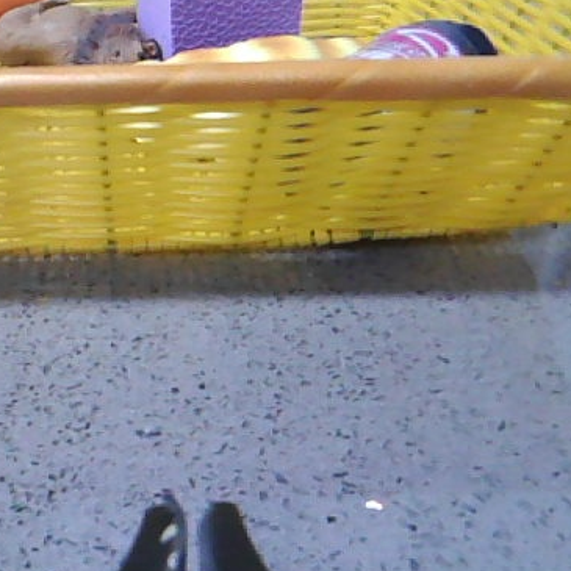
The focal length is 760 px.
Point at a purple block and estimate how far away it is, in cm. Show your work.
Pixel: (185, 21)
Edges: (140, 24), (299, 24)
Size in the image = 299 - 140 = 159 px
Actual size ~ 7.4 cm
Distance from the camera = focal length * actual size / size in the image = 760 * 7.4 / 159 = 35.4 cm
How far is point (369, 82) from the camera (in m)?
0.189
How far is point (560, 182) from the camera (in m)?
0.232
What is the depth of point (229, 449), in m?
0.192
